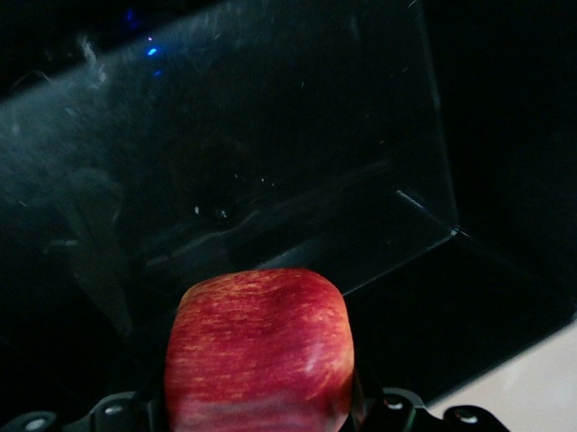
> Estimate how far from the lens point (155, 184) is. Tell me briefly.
Estimated at 21.5 cm.
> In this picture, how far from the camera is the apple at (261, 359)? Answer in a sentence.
I'd estimate 11.8 cm.
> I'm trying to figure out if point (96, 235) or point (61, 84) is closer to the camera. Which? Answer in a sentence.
Point (61, 84) is nearer the lens.
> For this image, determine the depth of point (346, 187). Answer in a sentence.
It's 25.4 cm away.
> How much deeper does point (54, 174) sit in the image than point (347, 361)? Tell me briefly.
Just about 7.1 cm.
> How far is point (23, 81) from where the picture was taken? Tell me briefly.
Looks like 17.6 cm.
